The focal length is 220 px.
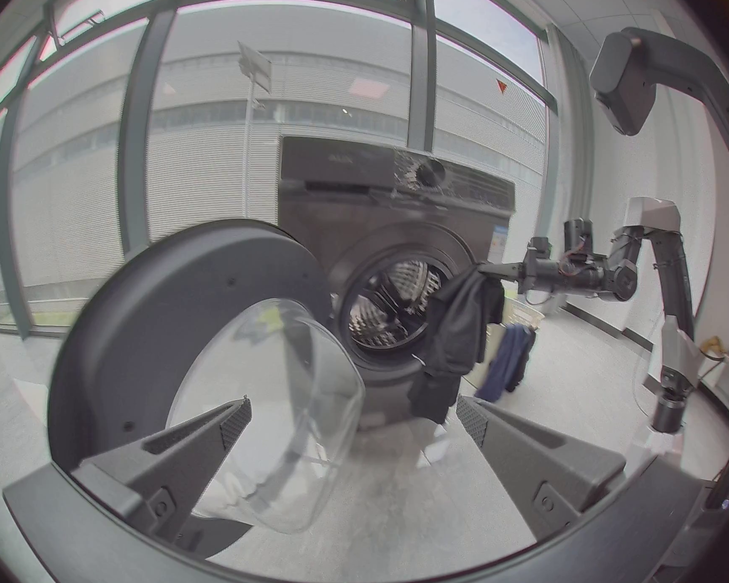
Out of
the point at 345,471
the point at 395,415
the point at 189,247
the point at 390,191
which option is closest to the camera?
the point at 189,247

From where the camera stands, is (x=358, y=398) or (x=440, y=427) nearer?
(x=358, y=398)

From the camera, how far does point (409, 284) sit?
874 millimetres

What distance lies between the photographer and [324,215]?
0.382m

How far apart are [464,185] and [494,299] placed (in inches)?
10.05

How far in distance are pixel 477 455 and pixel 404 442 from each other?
266 millimetres

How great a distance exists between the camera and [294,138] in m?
0.316

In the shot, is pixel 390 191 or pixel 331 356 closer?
pixel 331 356

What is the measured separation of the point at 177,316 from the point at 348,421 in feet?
0.970

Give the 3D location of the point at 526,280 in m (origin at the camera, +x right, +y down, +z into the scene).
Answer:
(0.269, -0.017, 0.317)

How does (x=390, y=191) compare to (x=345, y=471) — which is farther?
(x=345, y=471)

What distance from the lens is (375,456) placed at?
60.1cm

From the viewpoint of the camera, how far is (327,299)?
0.377 m

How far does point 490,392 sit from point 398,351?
1.695ft

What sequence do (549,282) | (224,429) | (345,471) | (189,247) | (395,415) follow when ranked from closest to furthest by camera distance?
(224,429), (189,247), (549,282), (345,471), (395,415)

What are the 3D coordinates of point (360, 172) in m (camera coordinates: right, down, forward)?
(-0.005, -0.215, 0.364)

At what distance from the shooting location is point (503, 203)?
19.04 inches

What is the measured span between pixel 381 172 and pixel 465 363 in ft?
1.296

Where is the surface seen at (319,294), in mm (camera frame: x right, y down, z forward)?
(-71, 5, 340)

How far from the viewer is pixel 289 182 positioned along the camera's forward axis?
1.105 ft

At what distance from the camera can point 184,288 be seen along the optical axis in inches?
4.61

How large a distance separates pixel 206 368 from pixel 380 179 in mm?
390

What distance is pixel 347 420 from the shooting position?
318 mm
